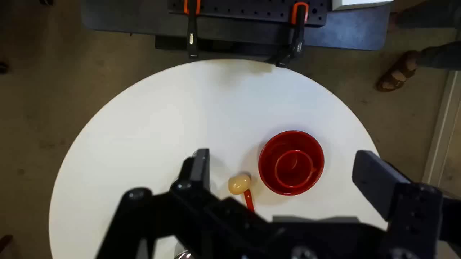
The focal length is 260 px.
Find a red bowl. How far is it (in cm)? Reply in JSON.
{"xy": [291, 140], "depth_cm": 63.8}
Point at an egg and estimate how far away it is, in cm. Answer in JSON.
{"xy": [239, 184], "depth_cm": 64.7}
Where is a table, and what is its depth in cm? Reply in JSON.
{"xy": [126, 136], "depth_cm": 64.4}
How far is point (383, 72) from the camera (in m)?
1.49
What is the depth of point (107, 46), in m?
1.35
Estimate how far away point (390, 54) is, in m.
1.47
